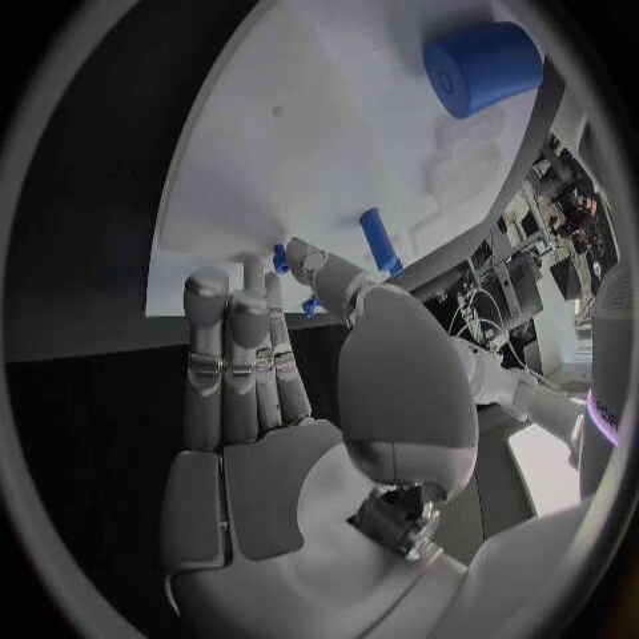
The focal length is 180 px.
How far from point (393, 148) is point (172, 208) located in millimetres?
128

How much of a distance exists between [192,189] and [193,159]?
1.4 centimetres

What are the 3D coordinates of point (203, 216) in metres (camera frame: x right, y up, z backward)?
(-0.059, 0.043, -0.078)

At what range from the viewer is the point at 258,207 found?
0.094 m

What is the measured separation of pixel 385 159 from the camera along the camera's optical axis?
0.095 meters

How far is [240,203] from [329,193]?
0.059 m

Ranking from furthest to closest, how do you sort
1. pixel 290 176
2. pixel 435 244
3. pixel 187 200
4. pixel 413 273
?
pixel 413 273 > pixel 435 244 > pixel 290 176 > pixel 187 200

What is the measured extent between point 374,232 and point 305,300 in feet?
0.607

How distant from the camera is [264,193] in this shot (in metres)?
0.087

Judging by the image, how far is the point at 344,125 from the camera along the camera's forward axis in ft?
0.228

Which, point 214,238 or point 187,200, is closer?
point 187,200

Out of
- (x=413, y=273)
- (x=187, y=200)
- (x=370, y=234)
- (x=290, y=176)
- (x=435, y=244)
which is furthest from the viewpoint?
(x=413, y=273)

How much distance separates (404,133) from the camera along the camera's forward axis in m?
0.079

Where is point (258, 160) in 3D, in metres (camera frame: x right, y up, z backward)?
(-0.026, 0.058, -0.068)

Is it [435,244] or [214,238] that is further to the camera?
[435,244]

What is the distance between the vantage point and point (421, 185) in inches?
4.92

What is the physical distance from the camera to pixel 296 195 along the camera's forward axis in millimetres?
99

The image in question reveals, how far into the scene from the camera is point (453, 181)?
125 millimetres

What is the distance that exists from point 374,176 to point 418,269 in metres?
0.394

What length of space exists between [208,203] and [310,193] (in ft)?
0.201

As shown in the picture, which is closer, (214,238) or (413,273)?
(214,238)

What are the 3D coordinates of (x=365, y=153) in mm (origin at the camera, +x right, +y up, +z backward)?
(31, 80, -88)

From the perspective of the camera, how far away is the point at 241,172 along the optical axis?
0.069 meters
